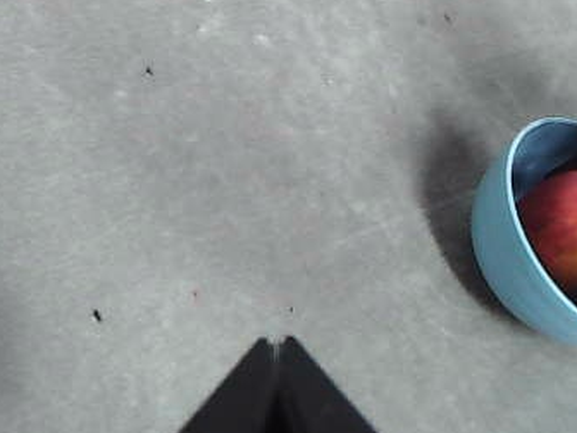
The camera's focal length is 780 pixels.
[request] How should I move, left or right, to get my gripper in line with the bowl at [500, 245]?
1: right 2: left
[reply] 1
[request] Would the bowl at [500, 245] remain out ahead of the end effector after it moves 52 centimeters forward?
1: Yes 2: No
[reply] 2
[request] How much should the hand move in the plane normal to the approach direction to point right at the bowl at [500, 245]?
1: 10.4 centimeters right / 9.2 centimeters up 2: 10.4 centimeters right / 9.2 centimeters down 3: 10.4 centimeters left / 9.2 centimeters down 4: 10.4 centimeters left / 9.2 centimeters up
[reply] 2
